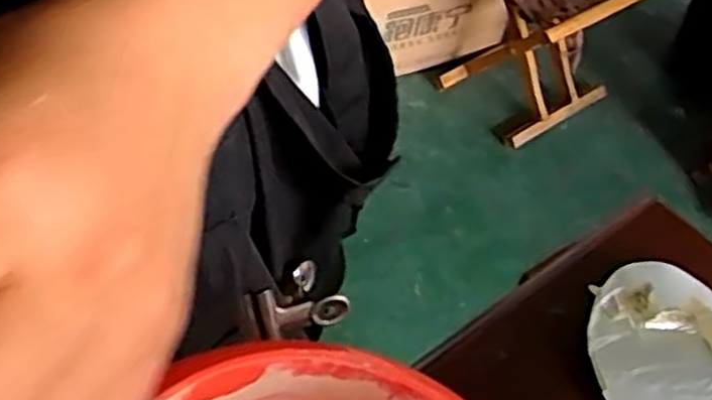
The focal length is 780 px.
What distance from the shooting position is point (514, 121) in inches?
72.10

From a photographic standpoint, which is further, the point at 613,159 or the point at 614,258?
the point at 613,159

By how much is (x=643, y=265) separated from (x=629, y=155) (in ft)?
4.55

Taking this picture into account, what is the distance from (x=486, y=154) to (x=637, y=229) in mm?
1222

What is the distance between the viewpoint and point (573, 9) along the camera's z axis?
1652 millimetres

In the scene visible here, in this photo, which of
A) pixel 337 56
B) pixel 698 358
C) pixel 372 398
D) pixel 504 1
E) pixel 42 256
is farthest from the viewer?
pixel 504 1

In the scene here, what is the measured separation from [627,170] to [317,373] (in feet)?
5.53

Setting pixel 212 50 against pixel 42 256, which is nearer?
pixel 42 256

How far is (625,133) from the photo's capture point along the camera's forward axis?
1.99 m

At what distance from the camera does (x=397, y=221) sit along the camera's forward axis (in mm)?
1666

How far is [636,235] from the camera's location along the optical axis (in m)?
0.61

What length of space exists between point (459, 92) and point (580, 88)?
31.9 cm

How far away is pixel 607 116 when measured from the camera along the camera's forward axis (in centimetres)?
205.2

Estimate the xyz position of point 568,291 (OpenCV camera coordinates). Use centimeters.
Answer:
(15.8, 6.9, 59.2)

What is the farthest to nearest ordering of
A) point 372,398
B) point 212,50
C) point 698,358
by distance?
point 698,358 → point 372,398 → point 212,50

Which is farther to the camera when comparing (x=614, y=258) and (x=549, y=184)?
(x=549, y=184)

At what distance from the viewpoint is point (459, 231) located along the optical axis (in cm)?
160.2

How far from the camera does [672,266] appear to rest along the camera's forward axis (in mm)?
595

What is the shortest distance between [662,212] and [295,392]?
18.06 inches

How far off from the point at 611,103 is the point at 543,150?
1.237 feet

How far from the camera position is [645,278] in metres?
0.57

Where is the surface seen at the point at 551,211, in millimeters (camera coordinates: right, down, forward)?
(402, 23, 1638)

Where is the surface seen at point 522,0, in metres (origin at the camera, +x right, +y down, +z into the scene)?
(0.344, -0.412, 1.648)
